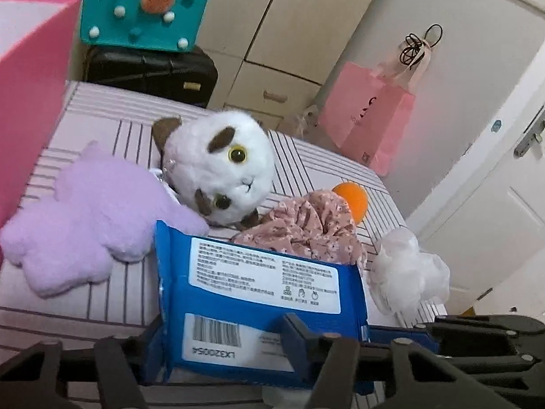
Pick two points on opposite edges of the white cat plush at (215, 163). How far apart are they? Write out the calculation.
Real size ≈ 7.5 cm
Edges: (209, 113), (223, 226)
Apparent size = √((223 − 209)² + (226 − 113)²) = 114 px
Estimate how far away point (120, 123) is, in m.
0.27
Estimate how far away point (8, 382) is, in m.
0.06
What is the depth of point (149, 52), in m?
0.70
